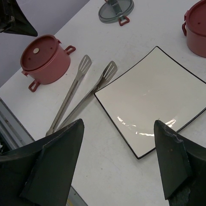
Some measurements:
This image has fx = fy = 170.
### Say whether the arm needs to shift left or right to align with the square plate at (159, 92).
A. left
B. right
B. right

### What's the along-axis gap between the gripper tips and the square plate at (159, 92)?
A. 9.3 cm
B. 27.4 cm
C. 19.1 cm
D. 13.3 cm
C. 19.1 cm

